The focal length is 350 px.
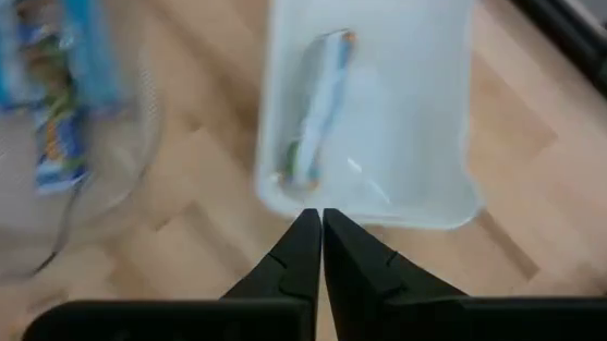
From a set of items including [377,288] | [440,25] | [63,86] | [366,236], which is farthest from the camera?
[440,25]

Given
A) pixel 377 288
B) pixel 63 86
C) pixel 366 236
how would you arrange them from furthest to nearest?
pixel 63 86 > pixel 366 236 > pixel 377 288

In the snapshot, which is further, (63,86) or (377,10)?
(377,10)

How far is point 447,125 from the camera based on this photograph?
0.295 m

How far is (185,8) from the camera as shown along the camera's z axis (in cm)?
31.0

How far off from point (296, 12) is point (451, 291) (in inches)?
11.41

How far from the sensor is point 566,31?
0.292m

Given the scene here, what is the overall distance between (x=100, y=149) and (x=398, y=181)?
24.8 cm

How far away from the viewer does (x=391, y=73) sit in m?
0.302

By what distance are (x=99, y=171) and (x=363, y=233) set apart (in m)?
0.273

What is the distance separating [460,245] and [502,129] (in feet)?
0.343

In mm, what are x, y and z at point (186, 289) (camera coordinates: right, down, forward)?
(-96, 98, 290)

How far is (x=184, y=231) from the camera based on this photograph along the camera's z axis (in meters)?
0.292

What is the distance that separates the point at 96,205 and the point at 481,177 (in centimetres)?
32.1

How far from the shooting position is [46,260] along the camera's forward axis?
29.3 centimetres

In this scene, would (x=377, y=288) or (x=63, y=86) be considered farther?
(x=63, y=86)

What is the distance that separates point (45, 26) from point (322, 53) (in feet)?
0.731

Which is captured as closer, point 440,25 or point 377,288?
point 377,288

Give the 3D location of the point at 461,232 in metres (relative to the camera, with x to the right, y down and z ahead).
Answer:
(0.129, 0.051, 0.294)

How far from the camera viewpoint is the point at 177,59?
1.001 ft

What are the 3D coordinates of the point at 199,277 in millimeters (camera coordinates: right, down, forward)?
(-85, 88, 290)

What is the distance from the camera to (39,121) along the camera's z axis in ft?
0.876

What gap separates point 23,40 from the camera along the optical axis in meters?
0.272
